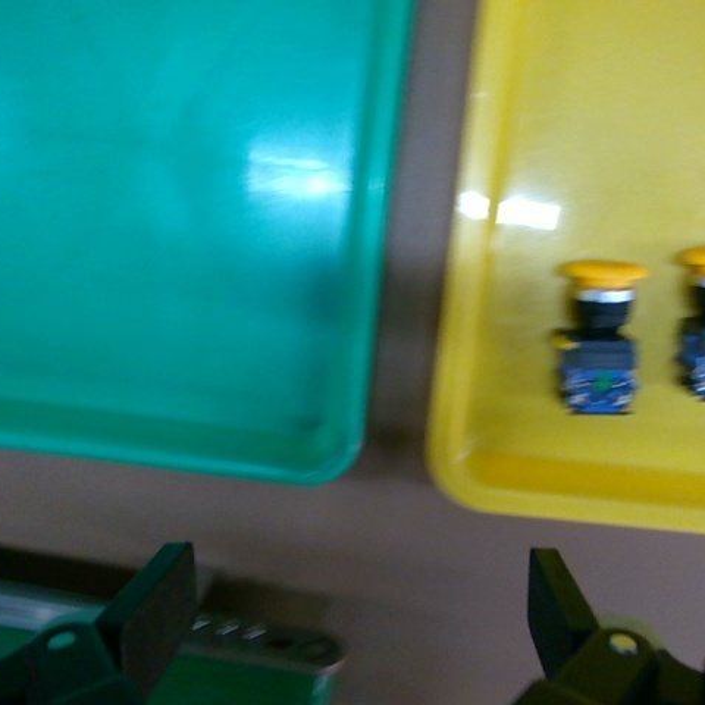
Q: fingertips to the green tray seen at (160, 175) under 20 centimeters? Write 1 for yes and 0 for no.
A: 0
Q: hey which is nearer the gripper tips, the yellow-capped button seen at (608, 275) or the yellow tray seen at (641, 131)?
A: It would be the yellow-capped button.
